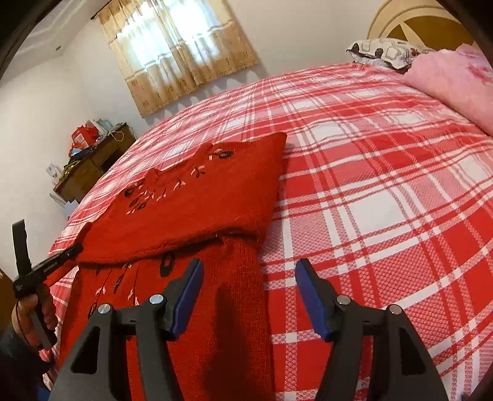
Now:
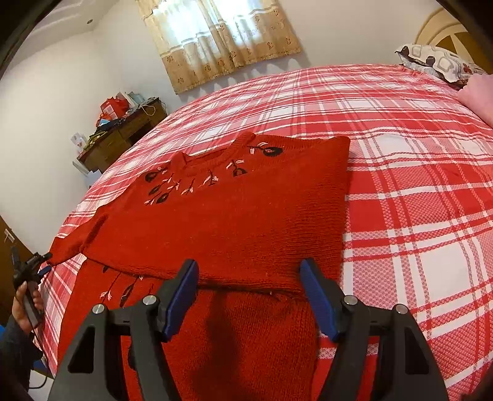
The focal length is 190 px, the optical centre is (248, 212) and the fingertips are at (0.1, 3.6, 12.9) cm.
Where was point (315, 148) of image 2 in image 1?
[258, 146]
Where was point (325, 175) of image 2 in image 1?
[264, 164]
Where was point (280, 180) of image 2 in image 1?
[232, 174]
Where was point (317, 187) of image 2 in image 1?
[258, 173]
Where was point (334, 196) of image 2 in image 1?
[271, 178]
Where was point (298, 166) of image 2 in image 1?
[245, 162]
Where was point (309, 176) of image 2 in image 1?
[252, 167]
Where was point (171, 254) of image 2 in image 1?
[152, 240]
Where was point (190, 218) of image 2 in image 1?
[165, 213]
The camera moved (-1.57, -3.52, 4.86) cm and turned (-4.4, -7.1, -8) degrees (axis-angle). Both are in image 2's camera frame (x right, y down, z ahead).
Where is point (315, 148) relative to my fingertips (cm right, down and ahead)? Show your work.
Same point in image 1: (258, 146)
Lens distortion: too large to triangulate
Depth by eye ≈ 18.6 cm
Right of the camera ≈ 7.2 cm
Down from the camera ≈ -6.9 cm
Offset = (right, down, depth) - fingertips = (7.2, -6.9, 18.6) - (0.1, 3.6, 12.9) = (7.1, -10.5, 5.7) cm
Would closing now pinch that exact spot? no
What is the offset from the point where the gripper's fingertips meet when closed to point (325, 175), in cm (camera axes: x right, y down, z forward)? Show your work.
Same point in image 1: (264, 164)
Lens distortion: too large to triangulate
Depth by eye ≈ 15.1 cm
Right of the camera ≈ 6.7 cm
Down from the camera ≈ -3.2 cm
Offset = (right, down, depth) - fingertips = (6.7, -3.2, 15.1) - (0.1, 3.6, 12.9) = (6.6, -6.8, 2.2) cm
Would closing now pinch that exact spot? no
